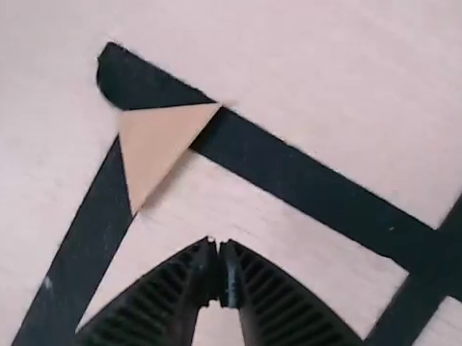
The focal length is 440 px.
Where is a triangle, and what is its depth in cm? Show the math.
Pixel: (158, 147)
Endpoints: (120, 116), (176, 160)
Size in the image = √((176 − 120)² + (160 − 116)²) = 71 px
Physical size ≈ 2.5 cm
Distance from the camera = focal length × physical size / size in the image = 440 × 2.5 / 71 = 15.5 cm
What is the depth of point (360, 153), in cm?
15.7
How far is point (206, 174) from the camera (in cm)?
15.6
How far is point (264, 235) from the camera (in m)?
0.162
